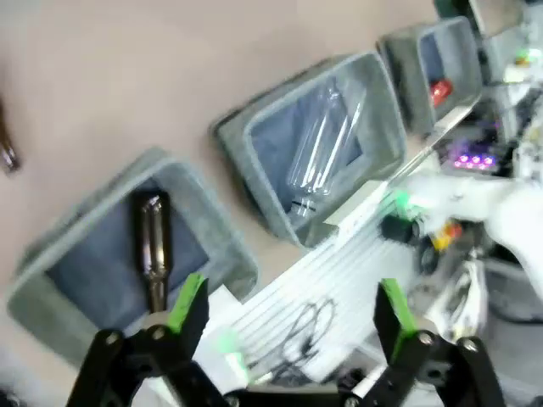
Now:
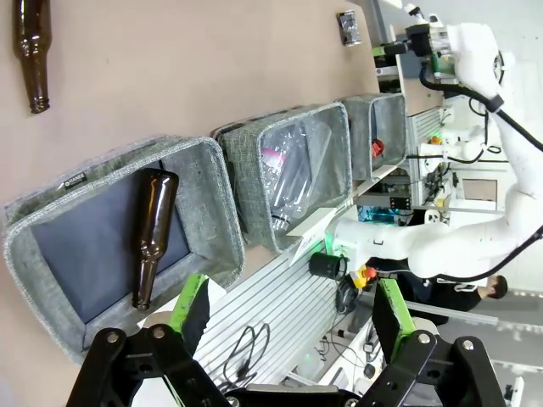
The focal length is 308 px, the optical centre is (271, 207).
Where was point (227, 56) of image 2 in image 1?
[211, 29]
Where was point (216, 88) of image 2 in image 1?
[205, 72]
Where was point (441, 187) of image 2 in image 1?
[534, 114]
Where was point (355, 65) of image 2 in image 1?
out of view
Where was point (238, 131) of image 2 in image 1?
[231, 123]
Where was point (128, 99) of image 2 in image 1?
[101, 121]
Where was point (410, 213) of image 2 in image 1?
[504, 145]
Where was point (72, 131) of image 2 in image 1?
[55, 173]
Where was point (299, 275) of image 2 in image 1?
[370, 240]
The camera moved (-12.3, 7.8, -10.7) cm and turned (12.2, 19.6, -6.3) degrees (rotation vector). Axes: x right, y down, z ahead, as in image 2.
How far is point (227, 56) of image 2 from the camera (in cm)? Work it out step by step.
Match in image 1: (211, 29)
Lens distortion: too large to triangulate
Estimated depth ~ 50.8 cm
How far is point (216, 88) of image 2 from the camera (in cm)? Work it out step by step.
Match in image 1: (205, 72)
Lens distortion: too large to triangulate
Estimated depth ~ 50.0 cm
